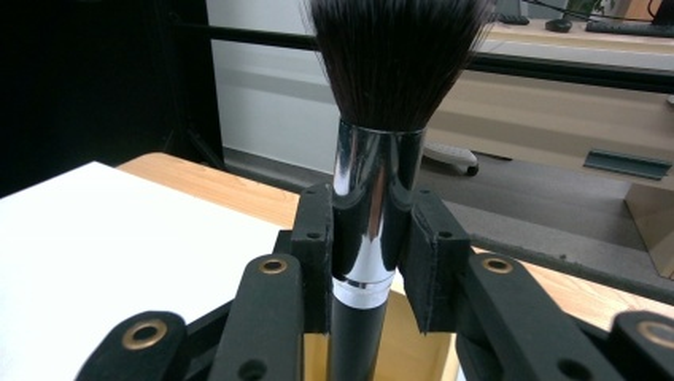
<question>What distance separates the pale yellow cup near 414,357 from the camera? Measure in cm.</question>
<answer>Looking through the camera, the pale yellow cup near 414,357 is about 18.5 centimeters away.</answer>
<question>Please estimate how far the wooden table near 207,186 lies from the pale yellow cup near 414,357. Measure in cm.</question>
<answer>The distance of the wooden table near 207,186 from the pale yellow cup near 414,357 is about 40.5 centimeters.</answer>
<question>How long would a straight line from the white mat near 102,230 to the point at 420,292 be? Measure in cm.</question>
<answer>The distance of the white mat near 102,230 from the point at 420,292 is about 40.9 centimeters.</answer>
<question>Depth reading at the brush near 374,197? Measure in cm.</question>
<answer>The estimated depth of the brush near 374,197 from the camera is 8.0 centimeters.</answer>
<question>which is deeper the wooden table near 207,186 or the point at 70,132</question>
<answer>Between the point at 70,132 and the wooden table near 207,186, the one that lies farther from the camera is the point at 70,132.</answer>
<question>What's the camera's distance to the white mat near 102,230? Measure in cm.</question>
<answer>In this image, the depth of the white mat near 102,230 is roughly 38.0 centimeters.</answer>
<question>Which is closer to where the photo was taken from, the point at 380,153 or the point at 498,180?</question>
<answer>Between the point at 380,153 and the point at 498,180, the one more in the foreground is the point at 380,153.</answer>
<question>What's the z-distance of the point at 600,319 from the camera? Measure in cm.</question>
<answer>The distance between the camera and the point at 600,319 comes out to 31.4 centimeters.</answer>
